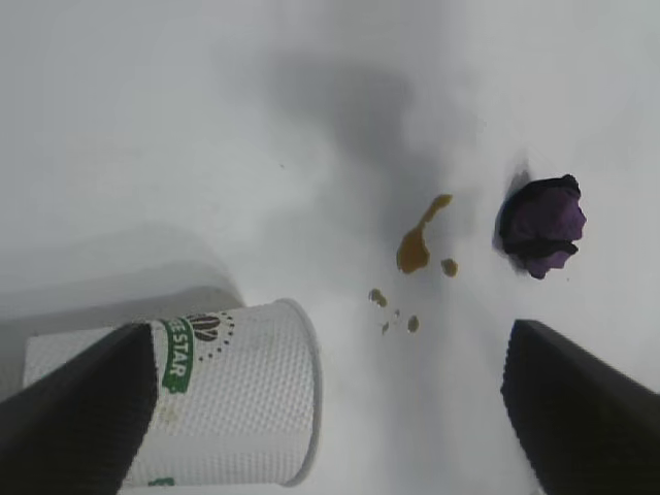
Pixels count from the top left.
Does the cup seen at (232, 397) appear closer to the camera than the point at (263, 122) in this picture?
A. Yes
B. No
A
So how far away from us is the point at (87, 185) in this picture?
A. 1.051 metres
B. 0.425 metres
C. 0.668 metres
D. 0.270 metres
D
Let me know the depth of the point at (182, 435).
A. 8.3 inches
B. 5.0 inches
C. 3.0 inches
A
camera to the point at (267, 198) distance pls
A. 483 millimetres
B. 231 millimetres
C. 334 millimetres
C
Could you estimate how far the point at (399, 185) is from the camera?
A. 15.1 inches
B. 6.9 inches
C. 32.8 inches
A
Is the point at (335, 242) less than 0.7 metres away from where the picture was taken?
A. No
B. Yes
B
